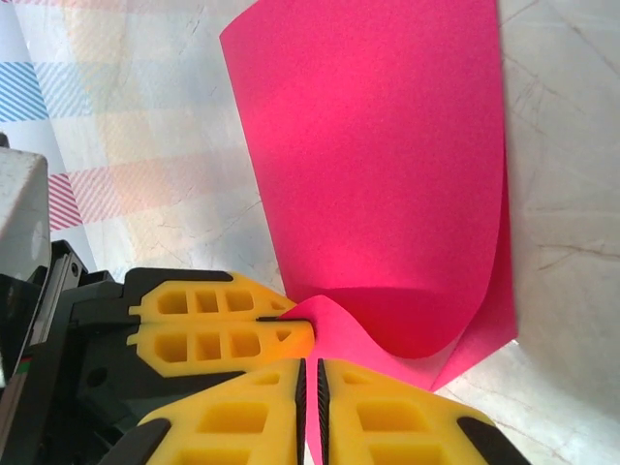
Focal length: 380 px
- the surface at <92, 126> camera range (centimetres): 36.0
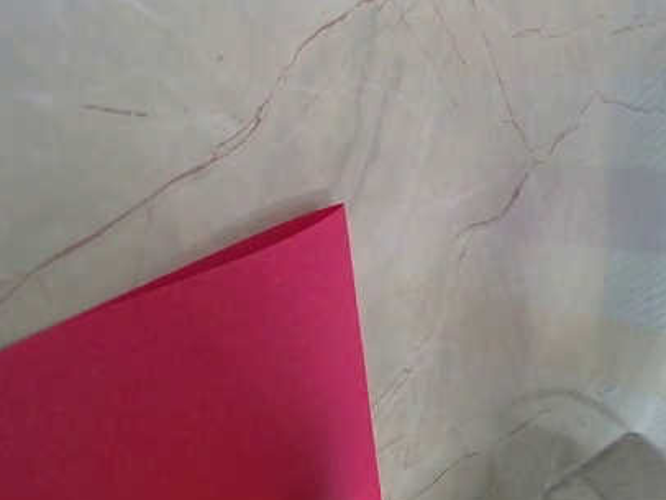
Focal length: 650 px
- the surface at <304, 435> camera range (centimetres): 9.0
